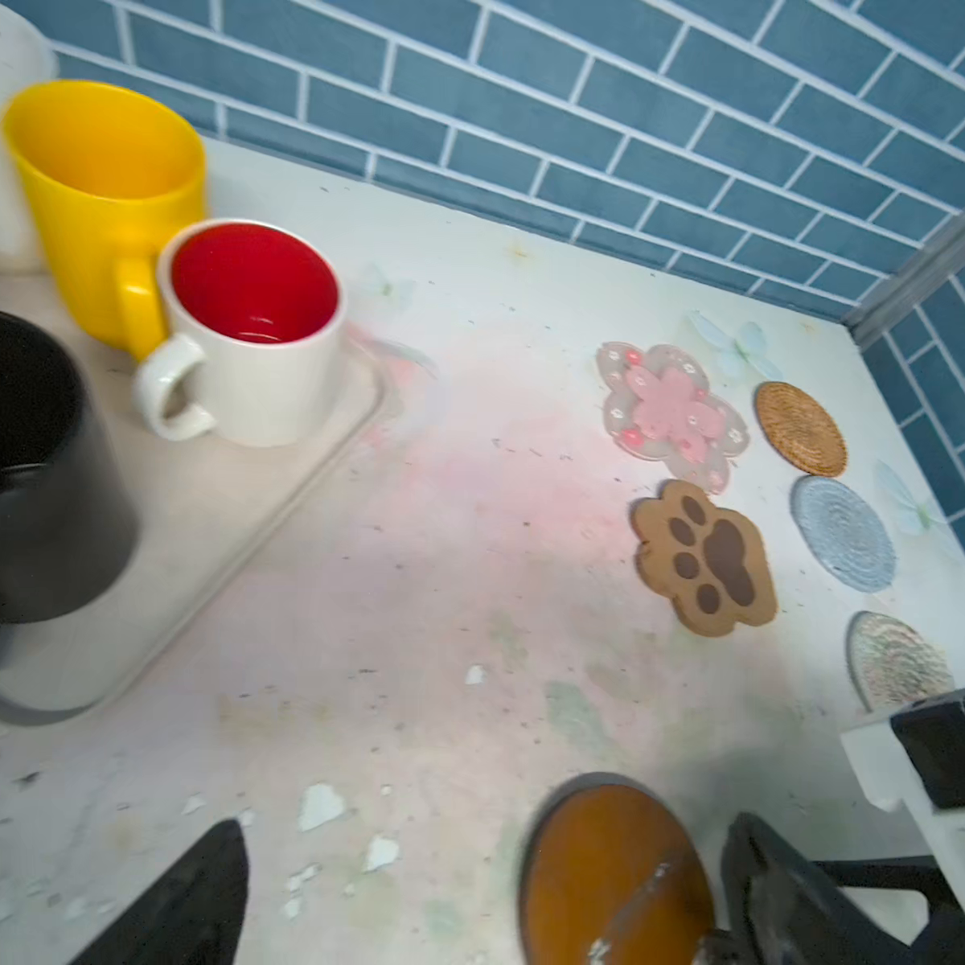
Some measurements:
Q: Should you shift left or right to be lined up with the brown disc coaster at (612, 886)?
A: Right
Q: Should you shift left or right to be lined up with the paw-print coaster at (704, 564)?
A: Right
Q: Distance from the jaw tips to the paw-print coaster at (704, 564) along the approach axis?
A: 11.0 in
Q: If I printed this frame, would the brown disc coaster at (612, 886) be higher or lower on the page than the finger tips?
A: Lower
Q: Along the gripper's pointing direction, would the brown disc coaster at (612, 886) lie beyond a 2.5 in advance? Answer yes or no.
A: Yes
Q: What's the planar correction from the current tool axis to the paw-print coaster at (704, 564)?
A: 6.4 in right; 4.9 in down
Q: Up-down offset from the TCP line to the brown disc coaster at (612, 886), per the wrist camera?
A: 7.9 in down
